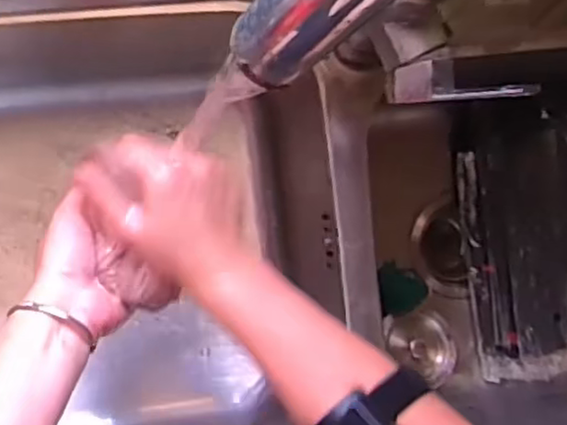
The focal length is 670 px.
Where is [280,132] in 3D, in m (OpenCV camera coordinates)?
(-0.006, -0.076, 0.665)

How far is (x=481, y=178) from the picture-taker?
0.720 m

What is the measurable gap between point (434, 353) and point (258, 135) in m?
0.285

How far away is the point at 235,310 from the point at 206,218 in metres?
0.059

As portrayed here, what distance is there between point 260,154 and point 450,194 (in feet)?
0.701

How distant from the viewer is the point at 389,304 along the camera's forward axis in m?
0.697

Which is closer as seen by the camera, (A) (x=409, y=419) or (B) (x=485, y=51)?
(A) (x=409, y=419)

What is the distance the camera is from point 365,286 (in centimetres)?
53.5

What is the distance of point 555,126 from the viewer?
2.298 feet

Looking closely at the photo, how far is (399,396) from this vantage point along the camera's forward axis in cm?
38.0

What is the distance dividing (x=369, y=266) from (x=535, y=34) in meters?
0.234

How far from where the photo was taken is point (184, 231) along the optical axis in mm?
409

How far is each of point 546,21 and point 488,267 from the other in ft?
0.796

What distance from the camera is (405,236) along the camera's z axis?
0.739 metres

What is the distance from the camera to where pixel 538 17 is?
0.585 m

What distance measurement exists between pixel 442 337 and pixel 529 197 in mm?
162

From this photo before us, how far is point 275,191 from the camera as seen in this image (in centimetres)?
67.0

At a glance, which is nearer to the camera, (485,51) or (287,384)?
(287,384)

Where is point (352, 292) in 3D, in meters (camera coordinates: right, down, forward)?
(0.051, 0.064, 0.534)

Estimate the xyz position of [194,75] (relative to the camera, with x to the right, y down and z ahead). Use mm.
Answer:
(-88, -131, 653)
